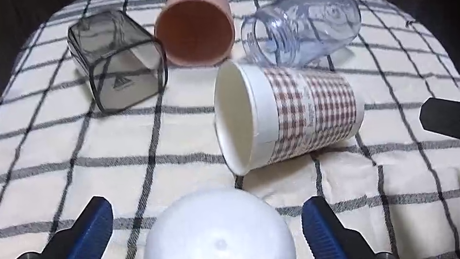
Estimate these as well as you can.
the white cup near [273, 115] longest dimension	10 centimetres.
width of the white cup near [273, 115]	6 centimetres.
estimated 3D distance, the cloth near [443, 203] to the white cup near [273, 115]	17 centimetres.
